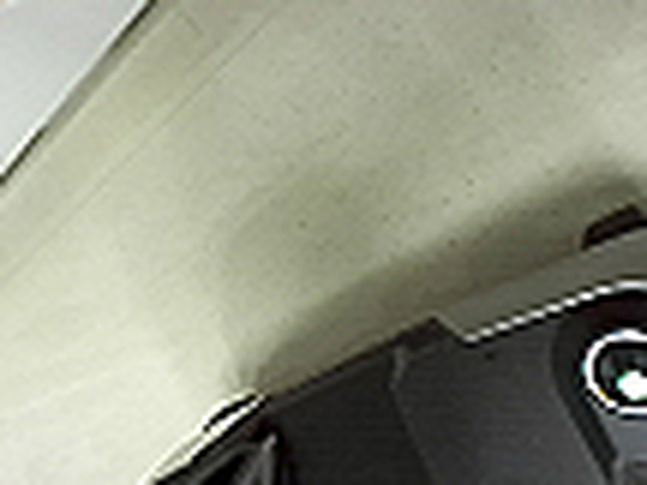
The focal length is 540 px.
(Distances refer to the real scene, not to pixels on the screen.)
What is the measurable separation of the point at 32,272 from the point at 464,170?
906 mm

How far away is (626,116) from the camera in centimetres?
55.6

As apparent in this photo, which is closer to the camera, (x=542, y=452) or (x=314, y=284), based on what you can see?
(x=542, y=452)

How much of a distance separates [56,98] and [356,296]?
561 mm

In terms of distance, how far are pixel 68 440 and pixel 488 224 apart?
976mm

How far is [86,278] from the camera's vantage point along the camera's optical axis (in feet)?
3.42

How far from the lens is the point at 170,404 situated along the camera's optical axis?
0.97 m

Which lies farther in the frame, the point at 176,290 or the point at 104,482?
the point at 104,482

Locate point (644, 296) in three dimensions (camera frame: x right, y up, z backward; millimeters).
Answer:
(198, -33, -323)

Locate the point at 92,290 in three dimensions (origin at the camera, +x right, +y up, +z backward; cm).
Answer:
(-42.7, -8.9, -103.8)

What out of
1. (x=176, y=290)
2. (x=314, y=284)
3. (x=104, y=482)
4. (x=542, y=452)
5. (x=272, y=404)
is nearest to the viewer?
(x=542, y=452)

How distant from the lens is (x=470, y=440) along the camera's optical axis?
0.39m

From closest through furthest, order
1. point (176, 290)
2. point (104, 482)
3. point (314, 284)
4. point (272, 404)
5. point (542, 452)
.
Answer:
point (542, 452) < point (272, 404) < point (314, 284) < point (176, 290) < point (104, 482)

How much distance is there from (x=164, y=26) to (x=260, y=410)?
2.001 feet

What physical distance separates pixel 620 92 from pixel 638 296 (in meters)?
0.33

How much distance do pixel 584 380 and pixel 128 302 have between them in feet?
2.72

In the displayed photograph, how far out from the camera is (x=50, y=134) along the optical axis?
1036 mm

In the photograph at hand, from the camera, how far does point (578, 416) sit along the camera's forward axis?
0.35 metres

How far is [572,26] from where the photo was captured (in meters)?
0.57

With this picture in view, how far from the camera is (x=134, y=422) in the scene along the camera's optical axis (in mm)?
1029

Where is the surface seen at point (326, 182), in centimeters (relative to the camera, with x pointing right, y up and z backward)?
(0.5, 8.3, -75.1)

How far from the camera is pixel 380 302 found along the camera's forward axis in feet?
2.40

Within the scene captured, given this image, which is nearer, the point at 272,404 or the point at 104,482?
the point at 272,404
